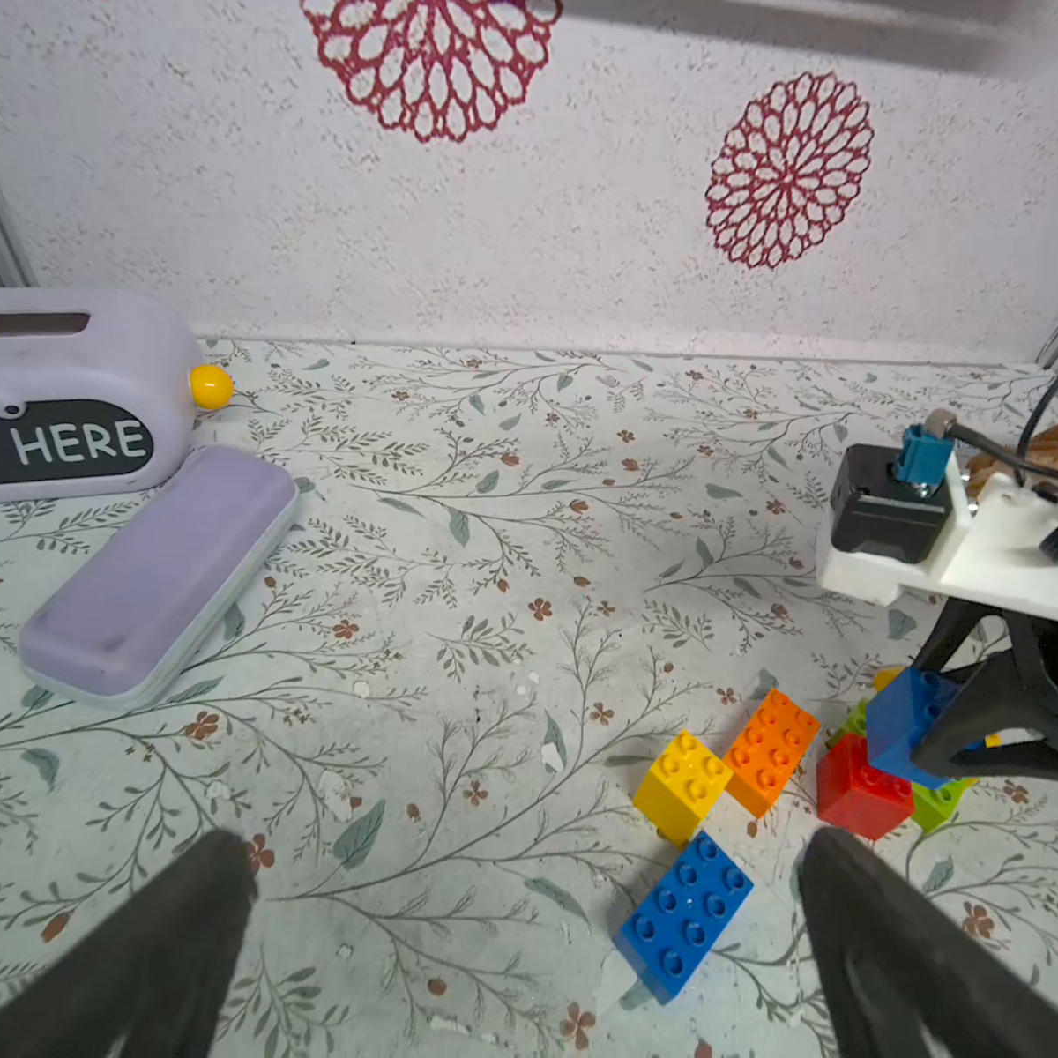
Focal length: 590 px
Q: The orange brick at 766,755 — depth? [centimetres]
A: Its depth is about 32.3 centimetres.
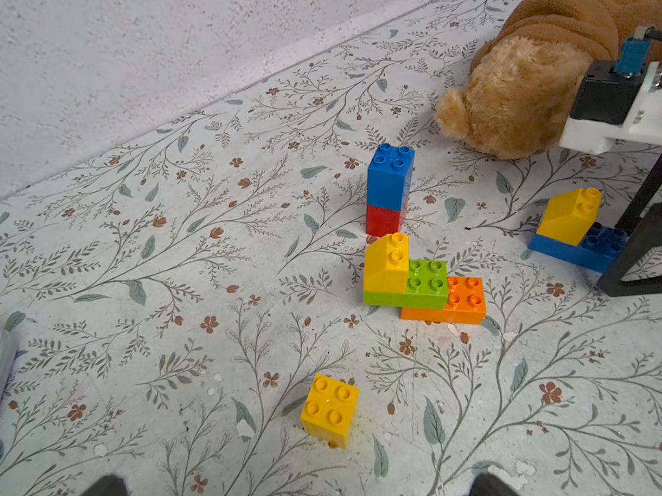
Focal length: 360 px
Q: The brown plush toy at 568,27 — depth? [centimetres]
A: Its depth is about 32.4 centimetres.
